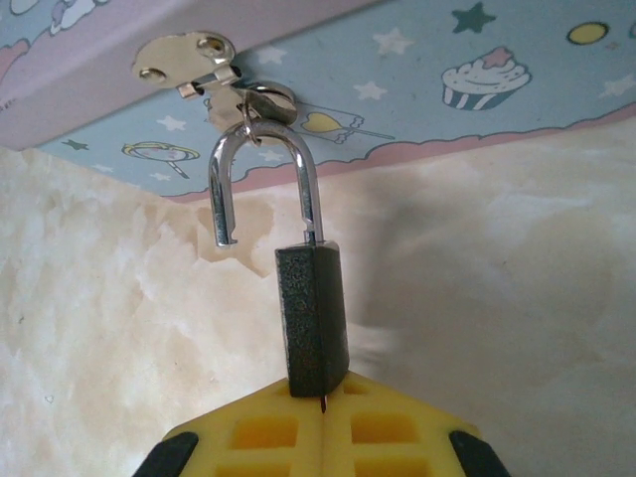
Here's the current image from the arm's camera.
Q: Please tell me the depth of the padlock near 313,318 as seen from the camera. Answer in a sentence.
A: The estimated depth of the padlock near 313,318 from the camera is 7.5 centimetres.
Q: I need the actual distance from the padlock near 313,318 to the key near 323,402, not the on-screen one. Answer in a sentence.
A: The padlock near 313,318 and the key near 323,402 sit about 1.6 centimetres from each other.
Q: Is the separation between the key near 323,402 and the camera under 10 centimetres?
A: Yes
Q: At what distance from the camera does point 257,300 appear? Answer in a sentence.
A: The distance between the lens and point 257,300 is 13.4 centimetres.
